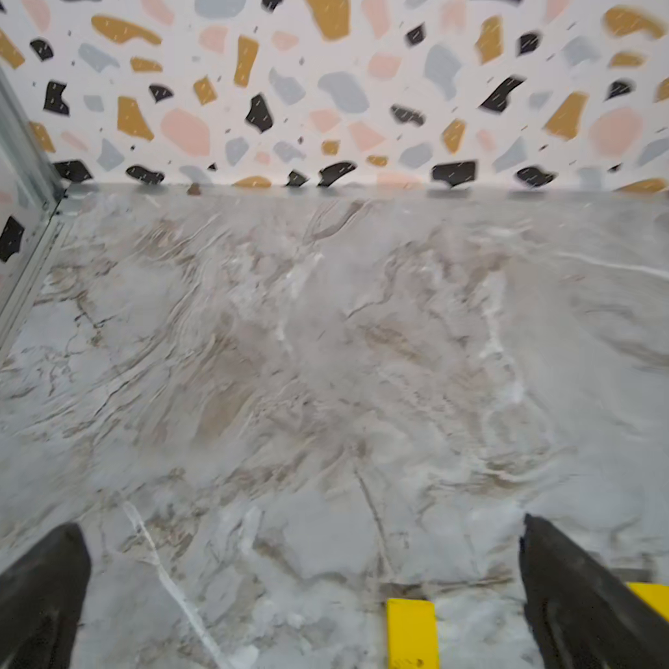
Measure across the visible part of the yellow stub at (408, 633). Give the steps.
Real span ≈ 3.1 cm
Edge pixels: (388, 634), (437, 632)
Apparent span = √((437 − 388)² + (634 − 632)²) = 49 px
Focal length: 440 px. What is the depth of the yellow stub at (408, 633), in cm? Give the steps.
Depth = focal length × real span / apparent span = 440 × 3.1 / 49 = 27.8 cm
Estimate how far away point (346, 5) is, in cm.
41.7
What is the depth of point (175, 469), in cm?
34.9
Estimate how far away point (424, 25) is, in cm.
42.7
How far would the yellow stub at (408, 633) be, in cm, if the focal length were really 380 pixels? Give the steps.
Depth = focal length × real span / apparent span = 380 × 3.1 / 49 = 24.0 cm
